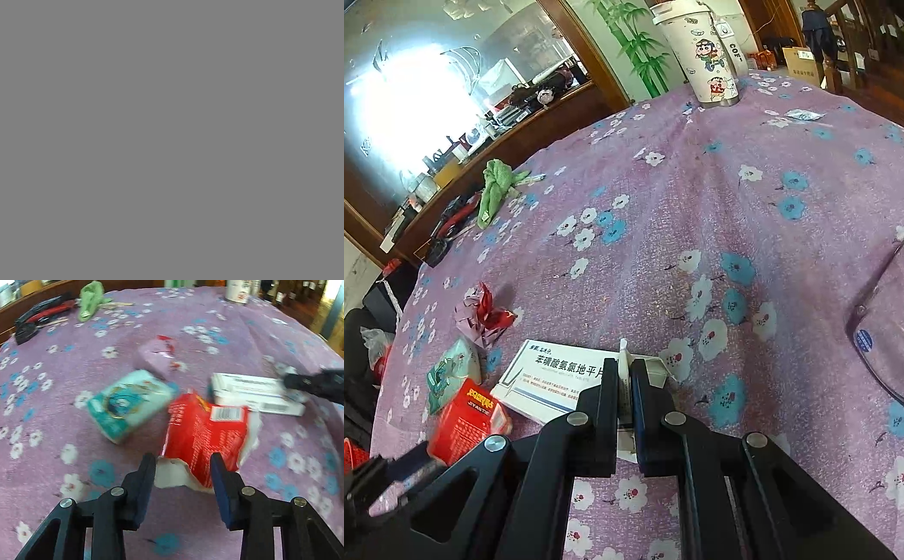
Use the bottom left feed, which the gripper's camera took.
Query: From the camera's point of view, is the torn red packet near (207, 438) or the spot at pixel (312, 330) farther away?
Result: The spot at pixel (312, 330)
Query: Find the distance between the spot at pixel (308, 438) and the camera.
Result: ~16.3 centimetres
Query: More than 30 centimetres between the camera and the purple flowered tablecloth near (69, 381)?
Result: No
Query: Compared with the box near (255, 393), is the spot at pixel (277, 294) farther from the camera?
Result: Yes
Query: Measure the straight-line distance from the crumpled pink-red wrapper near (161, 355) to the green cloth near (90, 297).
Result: ~34.4 centimetres
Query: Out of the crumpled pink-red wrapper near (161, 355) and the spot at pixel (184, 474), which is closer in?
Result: The spot at pixel (184, 474)
